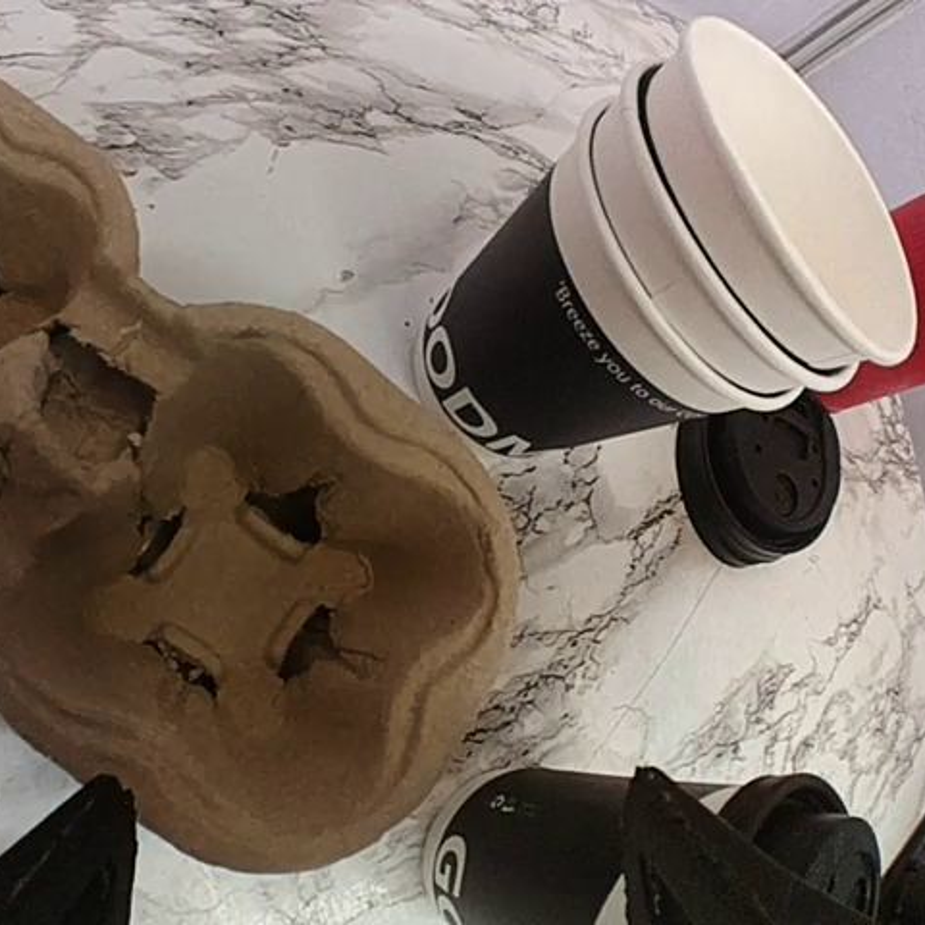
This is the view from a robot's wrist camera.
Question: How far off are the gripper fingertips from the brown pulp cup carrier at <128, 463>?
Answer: 83 mm away.

